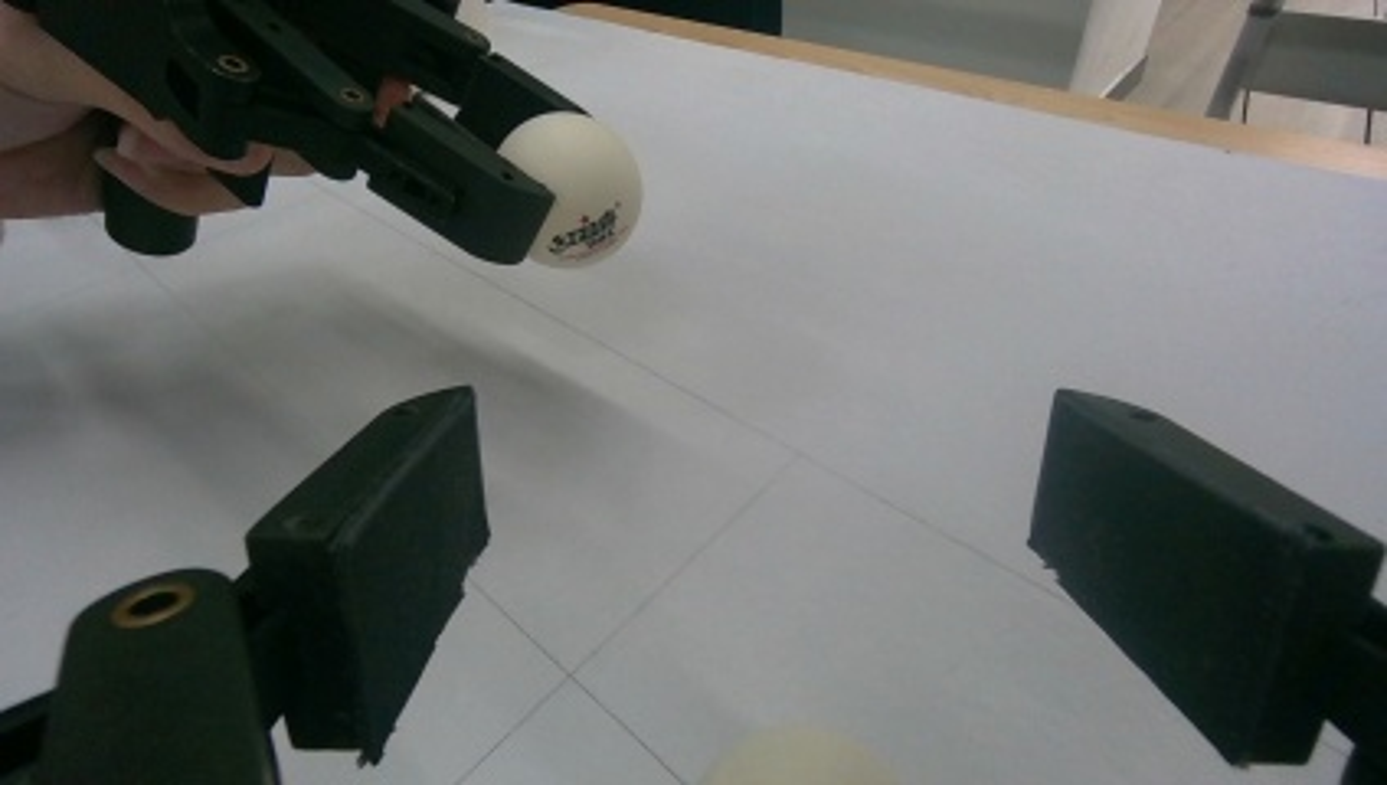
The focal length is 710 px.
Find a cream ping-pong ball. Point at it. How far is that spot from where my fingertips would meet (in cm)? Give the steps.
Where the fingertips would meet: pixel (748, 433), depth: about 11.2 cm
Cream ping-pong ball: pixel (564, 148), depth: about 17.2 cm
Ahead = object depth - fingertip depth = 17.2 - 11.2 = 6.0 cm
Right of the fingertips: about -4.0 cm
Down from the fingertips: about -6.6 cm
Total distance = sqrt(ahead^2 + right^2 + down^2) = sqrt(6.0^2 + (-4.0)^2 + (-6.6)^2) = 9.8 cm
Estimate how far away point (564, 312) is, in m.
0.275
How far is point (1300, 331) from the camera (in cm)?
24.6
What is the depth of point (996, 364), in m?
0.240
